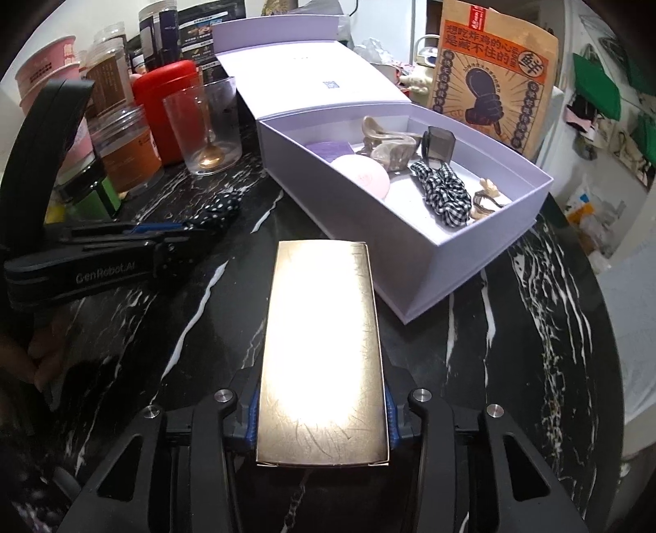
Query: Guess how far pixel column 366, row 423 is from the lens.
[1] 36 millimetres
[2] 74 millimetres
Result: 2
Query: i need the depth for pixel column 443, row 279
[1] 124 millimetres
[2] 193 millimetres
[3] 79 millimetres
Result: 1
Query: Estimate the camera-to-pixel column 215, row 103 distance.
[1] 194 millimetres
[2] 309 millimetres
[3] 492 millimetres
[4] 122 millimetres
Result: 1
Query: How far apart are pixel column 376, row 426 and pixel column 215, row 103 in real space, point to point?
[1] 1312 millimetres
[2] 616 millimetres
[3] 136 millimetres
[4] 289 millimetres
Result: 4
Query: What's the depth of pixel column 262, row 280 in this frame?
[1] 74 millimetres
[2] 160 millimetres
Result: 2
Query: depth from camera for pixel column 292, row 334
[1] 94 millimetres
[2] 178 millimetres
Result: 1
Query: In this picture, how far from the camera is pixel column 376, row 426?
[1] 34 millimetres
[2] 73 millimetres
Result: 2
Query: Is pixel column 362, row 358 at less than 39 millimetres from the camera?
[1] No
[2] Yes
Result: 1
